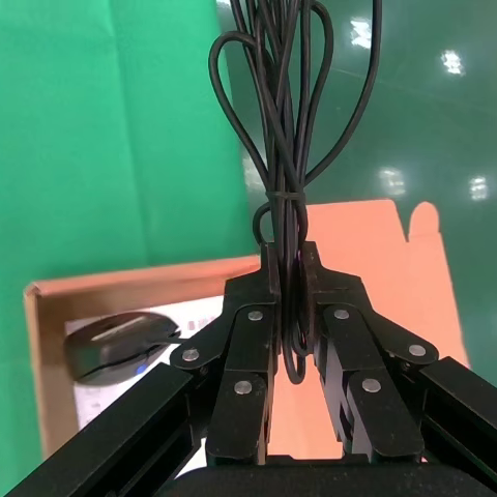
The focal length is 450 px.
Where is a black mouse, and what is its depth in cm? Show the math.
Position in the image: (113, 347)
Endpoints: (67, 364), (177, 328)
Size in the image = √((177 - 67)² + (364 - 328)²) = 116 px
Real size ≈ 8.4 cm
Depth = focal length · real size / size in the image = 450 · 8.4 / 116 = 32.6 cm
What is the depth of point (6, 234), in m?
0.329
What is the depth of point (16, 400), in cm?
31.1
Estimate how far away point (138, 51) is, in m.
0.425
